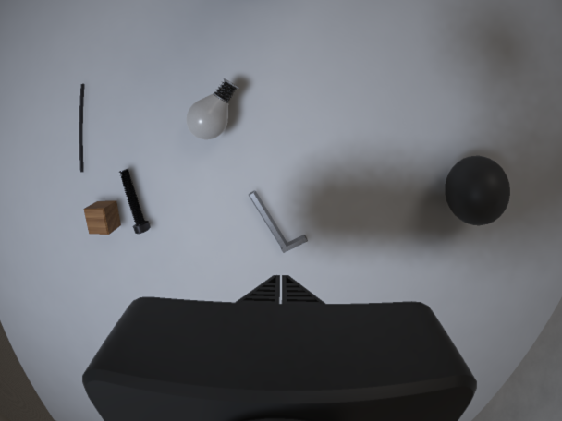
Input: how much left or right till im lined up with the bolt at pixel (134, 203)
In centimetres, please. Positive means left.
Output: 12.8
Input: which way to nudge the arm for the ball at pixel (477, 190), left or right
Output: right
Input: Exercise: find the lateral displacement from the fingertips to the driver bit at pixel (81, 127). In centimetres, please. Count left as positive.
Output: 18.3
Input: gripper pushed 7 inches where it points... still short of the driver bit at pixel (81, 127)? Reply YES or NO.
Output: NO.
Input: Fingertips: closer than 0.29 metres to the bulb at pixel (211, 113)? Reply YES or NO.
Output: YES.
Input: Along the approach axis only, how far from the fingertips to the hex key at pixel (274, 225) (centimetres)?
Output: 8.3
